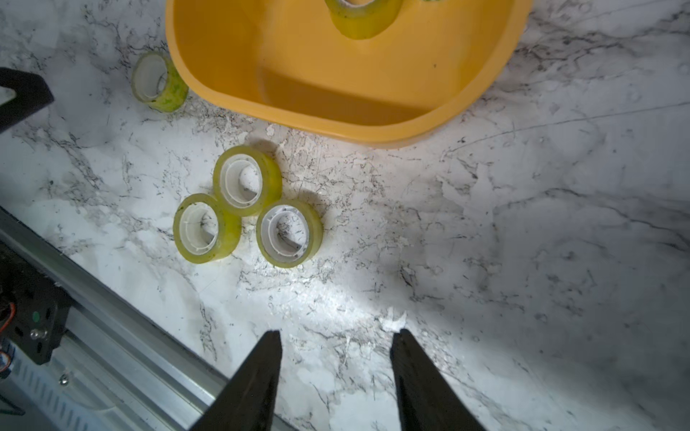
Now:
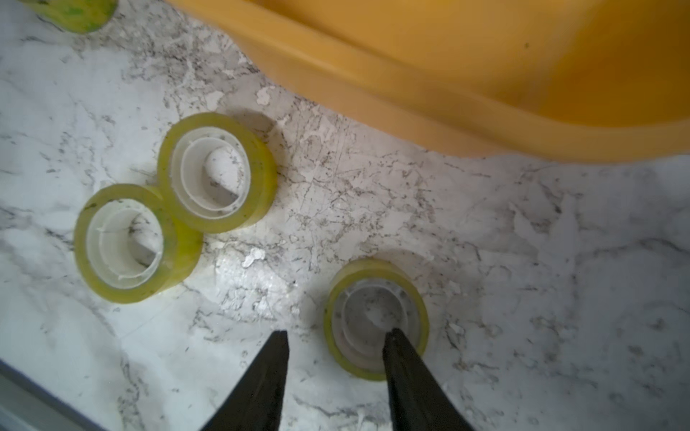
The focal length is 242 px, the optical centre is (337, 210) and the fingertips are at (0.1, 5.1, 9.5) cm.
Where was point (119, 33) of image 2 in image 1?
[189, 108]
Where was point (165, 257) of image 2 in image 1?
[219, 234]
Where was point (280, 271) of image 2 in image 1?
[288, 241]
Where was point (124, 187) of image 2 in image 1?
[196, 195]
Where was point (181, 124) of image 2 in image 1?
[224, 154]
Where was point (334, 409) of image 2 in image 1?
[330, 333]
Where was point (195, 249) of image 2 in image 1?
[237, 230]
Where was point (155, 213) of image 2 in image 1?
[213, 208]
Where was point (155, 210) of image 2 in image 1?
[213, 206]
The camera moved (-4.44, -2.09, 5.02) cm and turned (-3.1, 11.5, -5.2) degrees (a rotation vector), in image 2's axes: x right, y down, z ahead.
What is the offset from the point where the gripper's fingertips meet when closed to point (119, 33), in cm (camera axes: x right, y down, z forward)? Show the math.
In image 1: (189, 108)
Lens distortion: small
Without the rotation = (189, 108) rotated by (3.1, -11.5, 5.2) degrees = (119, 56)
Shift in y = 56 - 33 = 23 px
Pixels from centre = 56 - 210 = -154 px
Depth = (focal length * move down - pixels from centre * move ahead) / shift = (242 * (-2.09) - (-154) * 5.02) / 23 = (-505.78 - (-773.08)) / 23 = 267.3 / 23 = 11.6 cm
Right of the camera: about -10.5 cm
Down from the camera: about -7.9 cm
From the fingertips = (right, down, depth) - fingertips = (-10.5, -7.9, 11.6) - (0.1, 5.1, 9.5) = (-10.6, -13.0, 2.1) cm
If I closed now, would that point be between the fingertips? no
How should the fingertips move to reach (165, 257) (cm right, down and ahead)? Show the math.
In image 1: (219, 234)
Lens distortion: small
Without the rotation = (219, 234) rotated by (3.1, -11.5, 5.2) degrees = (150, 209)
Shift in y = 209 - 257 = -48 px
Pixels from centre = 209 - 210 = -1 px
Depth = (focal length * move down - pixels from centre * move ahead) / shift = (242 * (-2.09) - (-1) * 5.02) / (-48) = (-505.78 - (-5.02)) / (-48) = -500.76 / (-48) = 10.4 cm
Right of the camera = (x - centre x) * depth / focal length = (165 - 337) * 10.4 / 242 = -7.4 cm
Down from the camera = (y - centre y) * depth / focal length = (257 - 210) * 10.4 / 242 = 2.0 cm
From the fingertips = (right, down, depth) - fingertips = (-7.4, 2.0, 10.4) - (0.1, 5.1, 9.5) = (-7.5, -3.1, 0.9) cm
If I closed now, would that point be between the fingertips? no
